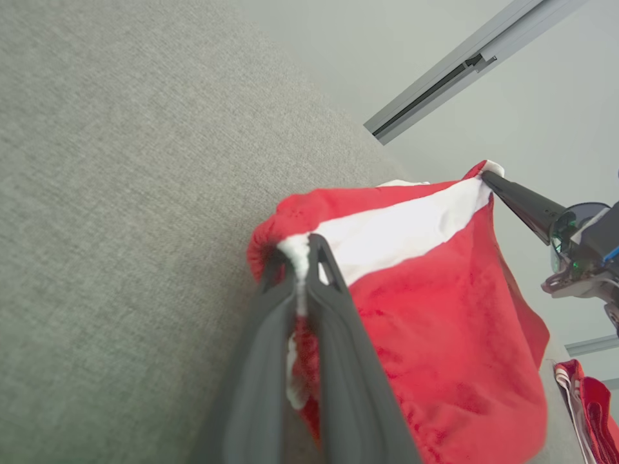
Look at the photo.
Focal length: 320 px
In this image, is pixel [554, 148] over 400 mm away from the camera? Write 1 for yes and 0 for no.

1

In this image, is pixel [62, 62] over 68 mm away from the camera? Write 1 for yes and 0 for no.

1

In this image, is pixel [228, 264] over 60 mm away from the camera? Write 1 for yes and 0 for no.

1

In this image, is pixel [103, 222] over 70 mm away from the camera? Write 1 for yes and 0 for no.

1

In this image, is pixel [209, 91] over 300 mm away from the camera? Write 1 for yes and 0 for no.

0

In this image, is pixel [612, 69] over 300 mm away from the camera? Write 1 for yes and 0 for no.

1

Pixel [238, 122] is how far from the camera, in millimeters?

Roughly 181 mm

